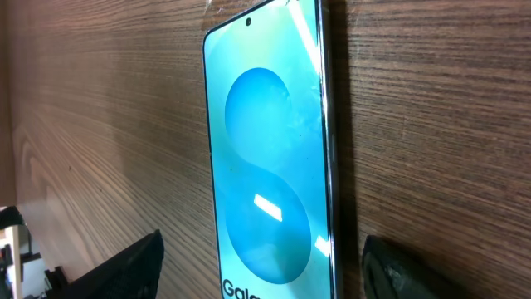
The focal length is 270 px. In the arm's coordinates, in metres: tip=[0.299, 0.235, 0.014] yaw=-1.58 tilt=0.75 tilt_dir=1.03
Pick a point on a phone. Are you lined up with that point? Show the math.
Phone: at (270, 108)
Spot straight below the gripper: (289, 233)
Offset right in the image ≈ -0.009 m
Offset up in the image ≈ 0.050 m
Image right, in the arm's axes = (cos(yaw), sin(yaw)) = (cos(-1.58), sin(-1.58)) = (-0.009, -1.000)
Image up, in the arm's axes = (-sin(yaw), cos(yaw)) = (1.000, -0.009)
Move = offset right × image right + offset up × image up = -0.009 × (-0.009, -1.000) + 0.050 × (1.000, -0.009) = (0.050, 0.009) m
Target = tip + move = (0.299, 0.235) + (0.050, 0.009) = (0.349, 0.244) m
Distance to move = √(0.050² + 0.009²) = 0.051 m
Lined up (within 0.02 m)? 0.051 ≥ 0.02, so no
